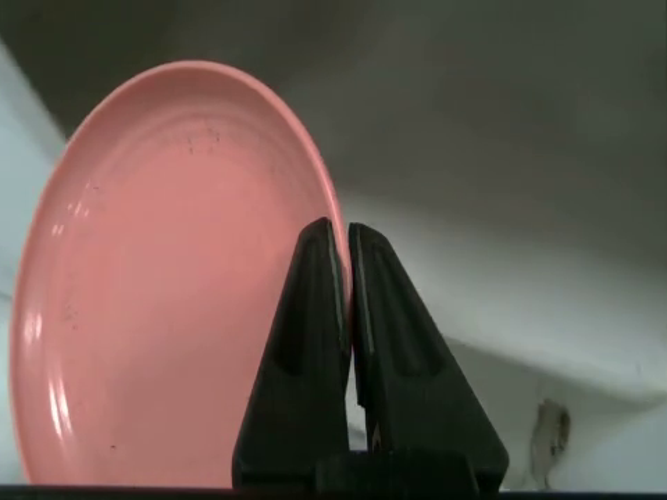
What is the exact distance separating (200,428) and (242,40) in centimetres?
48.6

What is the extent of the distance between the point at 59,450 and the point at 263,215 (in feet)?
0.419

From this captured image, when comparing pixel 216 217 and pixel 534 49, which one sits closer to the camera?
pixel 216 217

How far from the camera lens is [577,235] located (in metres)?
0.329

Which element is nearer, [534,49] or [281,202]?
[281,202]

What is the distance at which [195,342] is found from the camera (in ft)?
0.514

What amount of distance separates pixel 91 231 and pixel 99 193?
0.65 inches

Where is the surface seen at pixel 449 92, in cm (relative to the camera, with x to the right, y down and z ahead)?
(11.2, -15.3, 44.9)

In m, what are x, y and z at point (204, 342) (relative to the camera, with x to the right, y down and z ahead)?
(-0.045, 0.032, 0.154)

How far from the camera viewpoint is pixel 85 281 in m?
0.186

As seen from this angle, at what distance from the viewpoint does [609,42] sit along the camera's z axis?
493mm

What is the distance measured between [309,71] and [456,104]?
158mm

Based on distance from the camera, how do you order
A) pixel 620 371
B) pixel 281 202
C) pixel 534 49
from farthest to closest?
pixel 534 49
pixel 620 371
pixel 281 202

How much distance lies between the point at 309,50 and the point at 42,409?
446 mm

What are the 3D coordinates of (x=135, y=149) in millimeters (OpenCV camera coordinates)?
(-79, -40, 175)

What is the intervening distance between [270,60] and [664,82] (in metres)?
0.389

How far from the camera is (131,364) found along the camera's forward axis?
0.559 feet

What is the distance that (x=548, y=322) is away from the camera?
11.02 inches

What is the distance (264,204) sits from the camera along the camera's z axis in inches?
5.68

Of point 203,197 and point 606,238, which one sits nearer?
point 203,197

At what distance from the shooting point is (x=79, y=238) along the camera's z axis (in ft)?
0.618

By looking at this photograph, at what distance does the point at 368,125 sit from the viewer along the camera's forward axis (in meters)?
0.419

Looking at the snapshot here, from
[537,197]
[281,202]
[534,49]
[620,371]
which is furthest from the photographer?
[534,49]
